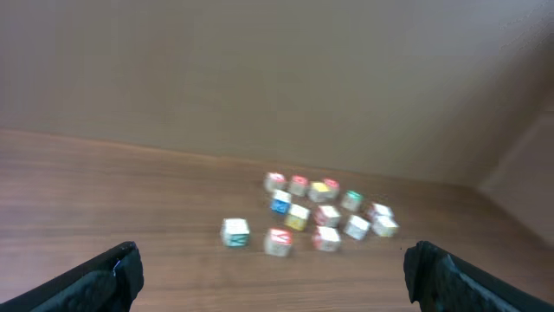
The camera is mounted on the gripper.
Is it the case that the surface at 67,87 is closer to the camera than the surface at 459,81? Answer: yes
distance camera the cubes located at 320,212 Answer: 54.0 centimeters
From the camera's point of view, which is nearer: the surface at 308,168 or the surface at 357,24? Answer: the surface at 357,24
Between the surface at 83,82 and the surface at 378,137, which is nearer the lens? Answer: the surface at 83,82
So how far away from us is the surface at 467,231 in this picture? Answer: 69.0 centimeters
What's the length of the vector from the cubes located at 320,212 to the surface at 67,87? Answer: 51.4 centimeters
